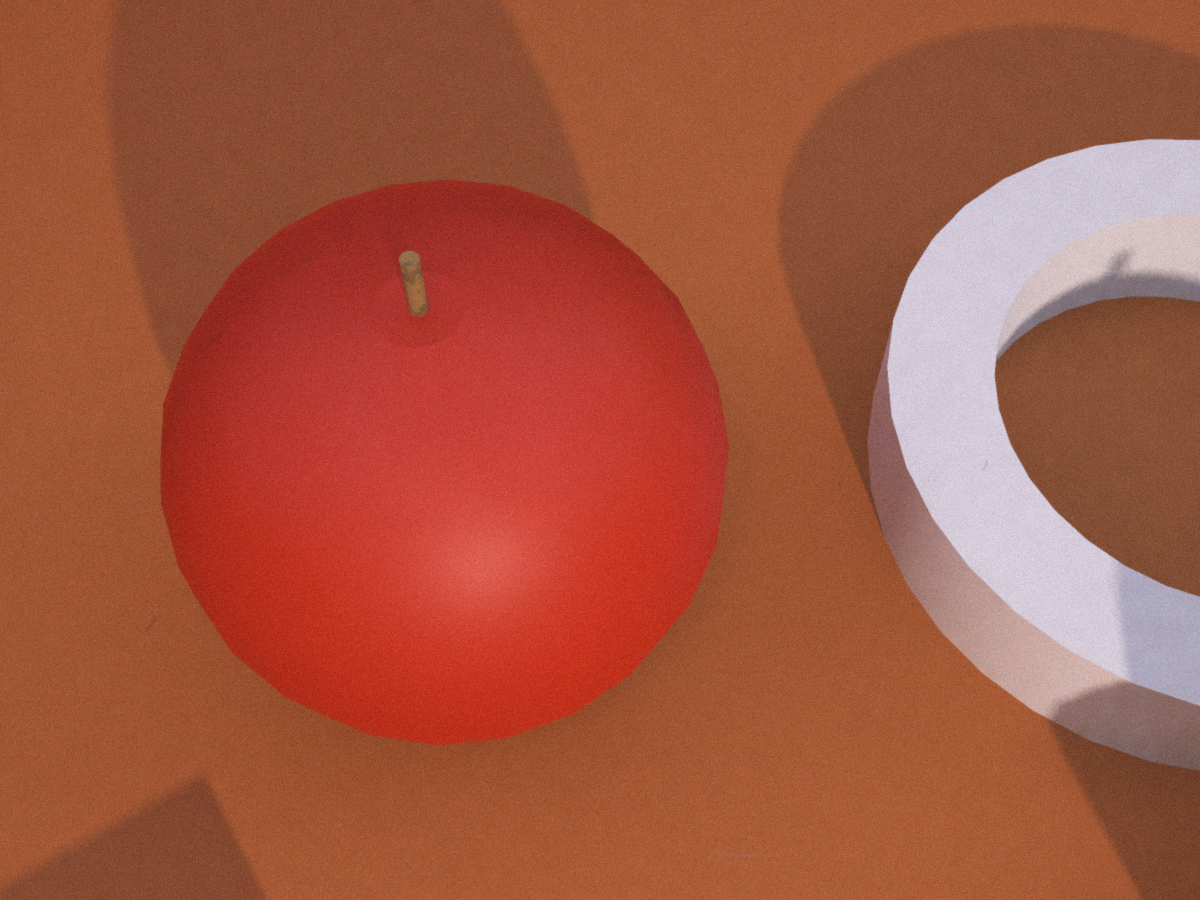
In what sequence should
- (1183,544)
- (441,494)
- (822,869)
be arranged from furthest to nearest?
1. (1183,544)
2. (822,869)
3. (441,494)

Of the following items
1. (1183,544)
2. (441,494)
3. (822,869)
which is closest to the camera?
(441,494)

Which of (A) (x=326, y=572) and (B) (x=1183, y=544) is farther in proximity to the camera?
(B) (x=1183, y=544)

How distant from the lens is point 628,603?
0.20 meters

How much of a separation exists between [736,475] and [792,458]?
0.01 metres

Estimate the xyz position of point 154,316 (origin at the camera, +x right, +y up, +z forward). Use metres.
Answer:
(-0.084, 0.025, 0.287)

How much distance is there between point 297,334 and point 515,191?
0.140 feet

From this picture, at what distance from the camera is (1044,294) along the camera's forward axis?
0.895ft

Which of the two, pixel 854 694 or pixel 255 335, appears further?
pixel 854 694

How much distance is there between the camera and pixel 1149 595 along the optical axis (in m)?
0.23

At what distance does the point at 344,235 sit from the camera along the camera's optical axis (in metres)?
0.20

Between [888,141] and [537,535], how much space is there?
0.15m

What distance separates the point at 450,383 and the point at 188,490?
0.04m

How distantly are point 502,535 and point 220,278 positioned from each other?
0.13 metres

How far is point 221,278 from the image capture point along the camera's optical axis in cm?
29.1

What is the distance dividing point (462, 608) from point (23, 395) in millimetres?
129

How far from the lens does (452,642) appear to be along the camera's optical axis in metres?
0.19

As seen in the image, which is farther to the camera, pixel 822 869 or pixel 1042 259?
pixel 1042 259

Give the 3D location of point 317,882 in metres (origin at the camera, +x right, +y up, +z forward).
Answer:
(-0.043, -0.066, 0.231)

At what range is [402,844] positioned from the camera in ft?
0.77

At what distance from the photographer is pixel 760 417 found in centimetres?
27.3

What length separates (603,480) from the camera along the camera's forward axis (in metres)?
0.19

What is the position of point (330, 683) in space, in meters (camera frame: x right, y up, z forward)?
(-0.035, -0.031, 0.199)
